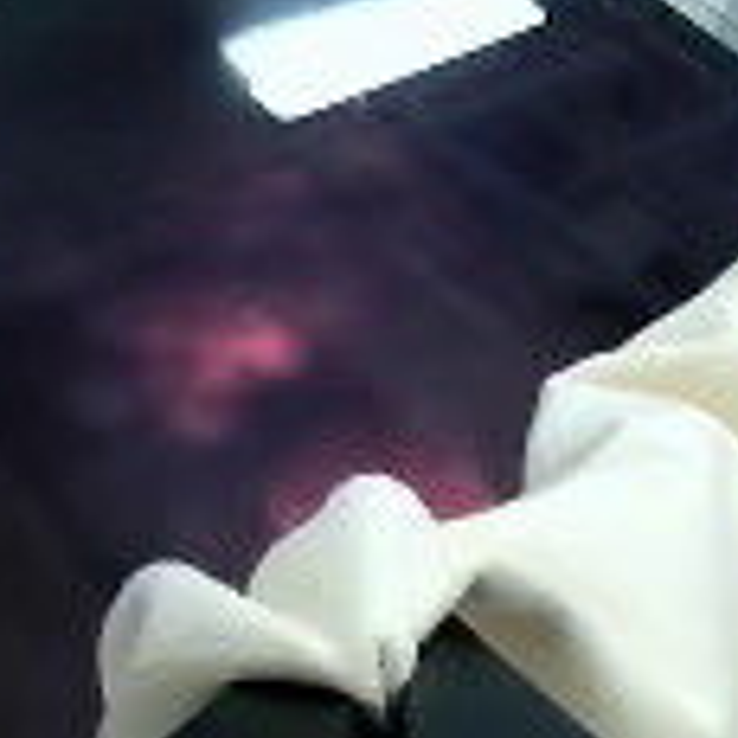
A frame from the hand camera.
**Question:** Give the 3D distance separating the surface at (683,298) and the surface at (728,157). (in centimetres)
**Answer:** Around 16.9 cm.

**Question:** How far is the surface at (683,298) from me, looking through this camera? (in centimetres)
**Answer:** Around 101.3 cm.

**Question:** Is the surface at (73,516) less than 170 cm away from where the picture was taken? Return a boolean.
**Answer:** True

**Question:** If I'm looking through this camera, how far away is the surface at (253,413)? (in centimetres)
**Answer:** Around 86.2 cm.

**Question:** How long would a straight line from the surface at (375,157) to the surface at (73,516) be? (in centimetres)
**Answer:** Around 36.4 cm, point to point.

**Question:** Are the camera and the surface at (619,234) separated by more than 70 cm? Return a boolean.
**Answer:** True

